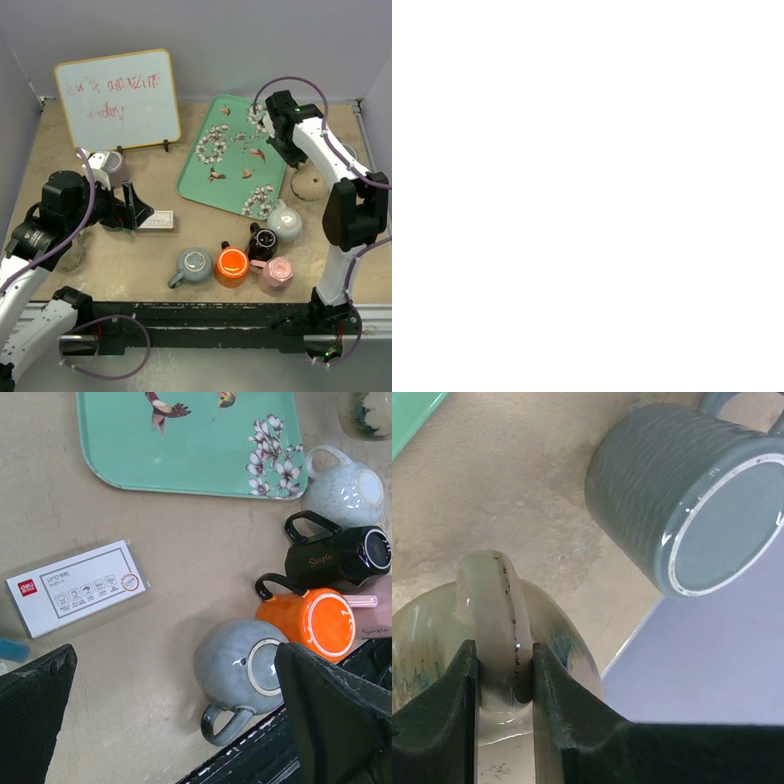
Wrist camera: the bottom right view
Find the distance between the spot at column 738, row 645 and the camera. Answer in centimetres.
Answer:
42.4 cm.
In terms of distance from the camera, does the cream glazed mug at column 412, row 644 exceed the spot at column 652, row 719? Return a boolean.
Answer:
False
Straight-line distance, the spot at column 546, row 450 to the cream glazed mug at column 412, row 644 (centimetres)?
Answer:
15.1 cm.
